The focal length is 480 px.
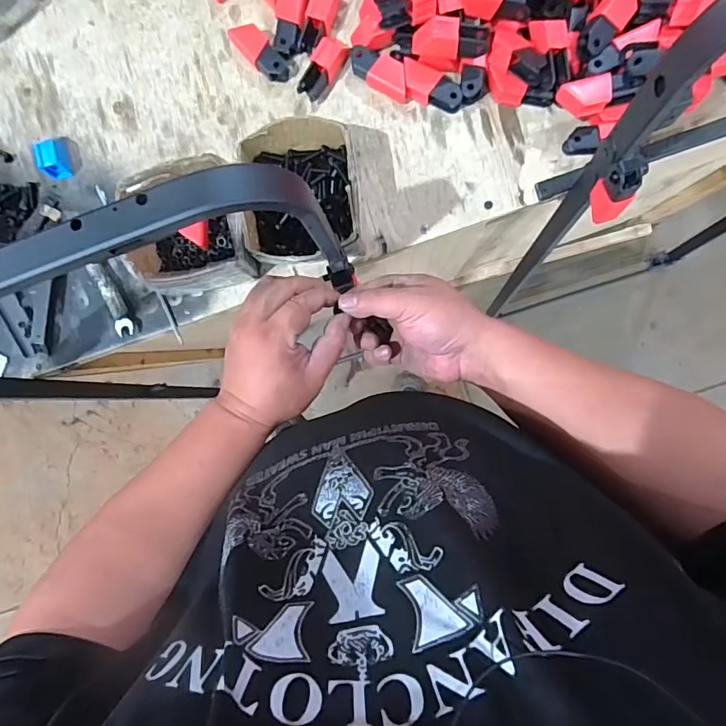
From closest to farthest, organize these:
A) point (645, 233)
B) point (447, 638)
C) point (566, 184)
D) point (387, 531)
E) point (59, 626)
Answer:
point (447, 638), point (387, 531), point (59, 626), point (566, 184), point (645, 233)

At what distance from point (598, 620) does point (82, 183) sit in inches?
30.60

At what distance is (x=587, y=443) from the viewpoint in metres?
0.361

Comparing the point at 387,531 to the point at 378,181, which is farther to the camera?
the point at 378,181

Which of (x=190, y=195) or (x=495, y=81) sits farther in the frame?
(x=495, y=81)

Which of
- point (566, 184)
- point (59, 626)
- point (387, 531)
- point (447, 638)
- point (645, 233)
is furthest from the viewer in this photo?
point (645, 233)

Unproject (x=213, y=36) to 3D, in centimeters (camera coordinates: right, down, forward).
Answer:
(-20.5, -44.4, 66.1)

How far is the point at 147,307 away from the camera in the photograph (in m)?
0.669

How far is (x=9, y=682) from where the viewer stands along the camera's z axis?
0.271 meters

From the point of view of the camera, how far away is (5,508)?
1.496 meters

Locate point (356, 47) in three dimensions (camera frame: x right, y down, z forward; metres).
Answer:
(-0.009, -0.399, 0.620)

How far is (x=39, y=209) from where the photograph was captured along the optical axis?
67.2cm

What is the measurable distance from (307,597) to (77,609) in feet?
0.567

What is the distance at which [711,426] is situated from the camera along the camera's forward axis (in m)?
0.320

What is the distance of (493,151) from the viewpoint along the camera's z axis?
637 mm

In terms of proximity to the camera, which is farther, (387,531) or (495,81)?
(495,81)

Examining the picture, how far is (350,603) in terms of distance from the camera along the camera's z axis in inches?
9.53

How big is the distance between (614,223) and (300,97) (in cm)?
112.7

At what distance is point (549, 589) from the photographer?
21.9 centimetres

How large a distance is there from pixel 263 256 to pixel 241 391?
0.230 meters

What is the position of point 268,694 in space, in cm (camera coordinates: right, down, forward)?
(-3.9, 13.8, 19.5)

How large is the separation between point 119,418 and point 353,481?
1.426 m

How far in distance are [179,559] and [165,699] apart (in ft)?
0.500
